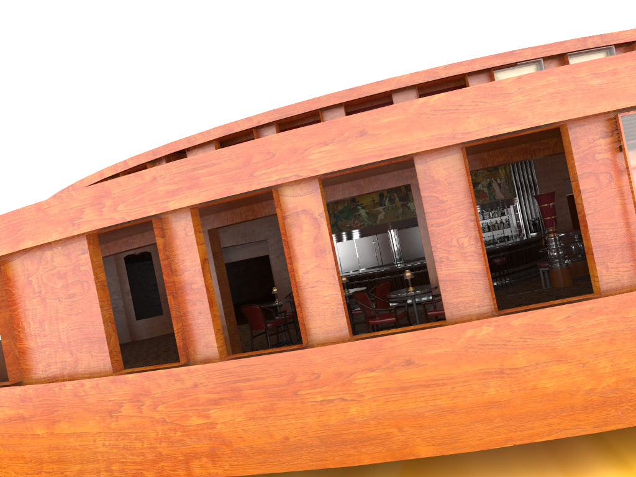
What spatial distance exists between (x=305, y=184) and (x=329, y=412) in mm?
2024

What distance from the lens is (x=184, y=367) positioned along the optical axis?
5.20m

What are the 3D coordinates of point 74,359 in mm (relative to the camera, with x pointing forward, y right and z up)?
(6013, -2655, -1235)

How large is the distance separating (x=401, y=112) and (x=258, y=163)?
1.31 meters

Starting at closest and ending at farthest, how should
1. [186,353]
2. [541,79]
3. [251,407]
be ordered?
[541,79] → [251,407] → [186,353]

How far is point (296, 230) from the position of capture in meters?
5.03

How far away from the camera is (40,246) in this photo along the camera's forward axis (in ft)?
20.1

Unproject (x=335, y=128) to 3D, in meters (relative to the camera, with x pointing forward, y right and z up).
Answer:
(4.70, 0.15, 1.00)

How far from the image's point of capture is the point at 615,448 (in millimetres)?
5070

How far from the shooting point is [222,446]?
16.7 ft

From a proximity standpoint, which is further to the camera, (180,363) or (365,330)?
(365,330)

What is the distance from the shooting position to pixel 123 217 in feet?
17.5

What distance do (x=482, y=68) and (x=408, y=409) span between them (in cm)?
472

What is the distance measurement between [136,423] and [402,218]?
40.5 feet

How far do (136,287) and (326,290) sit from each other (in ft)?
71.2

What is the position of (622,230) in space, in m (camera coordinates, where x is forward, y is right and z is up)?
(4.64, 2.56, 0.13)

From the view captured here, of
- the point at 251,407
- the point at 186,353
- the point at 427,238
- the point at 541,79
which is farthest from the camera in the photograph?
the point at 427,238

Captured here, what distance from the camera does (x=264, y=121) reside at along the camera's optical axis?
25.5ft

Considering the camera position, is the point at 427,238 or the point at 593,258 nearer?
the point at 593,258

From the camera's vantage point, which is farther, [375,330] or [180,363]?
[375,330]

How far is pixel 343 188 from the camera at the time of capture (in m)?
7.42

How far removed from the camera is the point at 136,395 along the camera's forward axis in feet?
17.7

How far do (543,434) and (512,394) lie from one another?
41 cm
